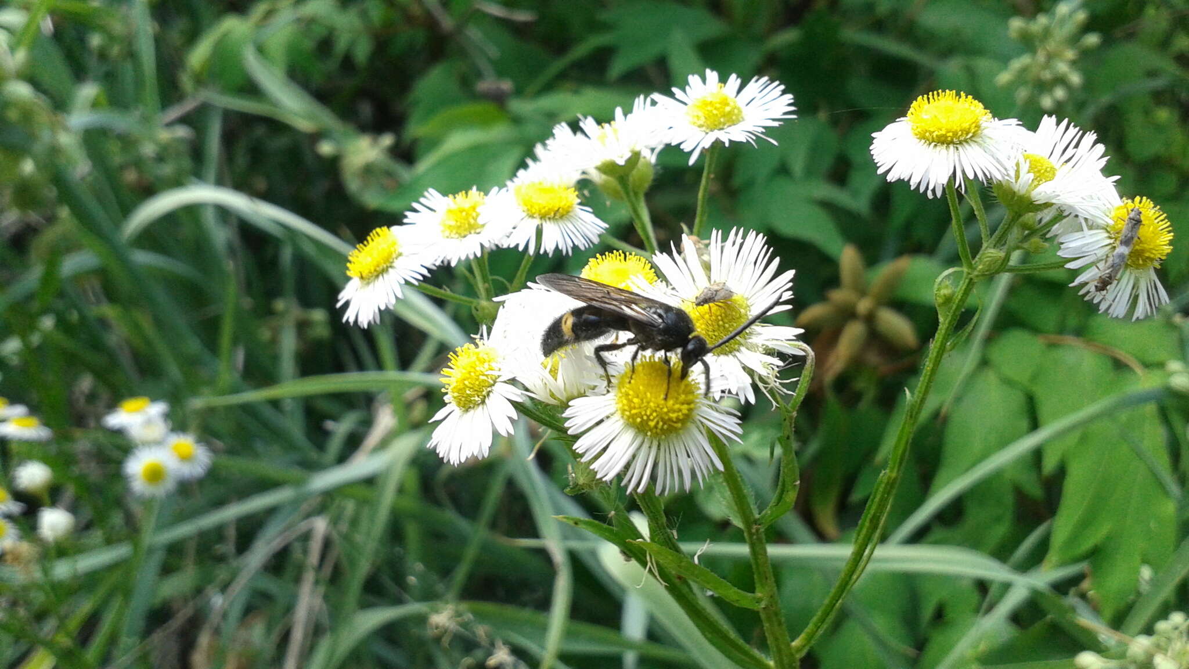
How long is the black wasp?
2.0 centimeters end to end.
